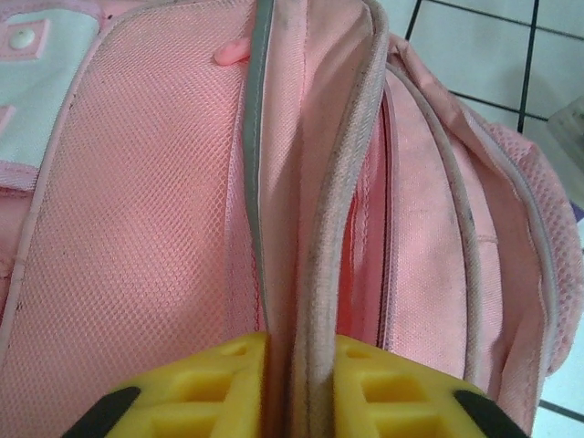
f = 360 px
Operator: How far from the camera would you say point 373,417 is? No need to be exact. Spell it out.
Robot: two inches
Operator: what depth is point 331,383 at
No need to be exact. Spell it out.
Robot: three inches
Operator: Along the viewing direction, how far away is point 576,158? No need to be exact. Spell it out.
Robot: ten inches
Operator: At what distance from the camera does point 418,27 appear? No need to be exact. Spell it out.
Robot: twelve inches
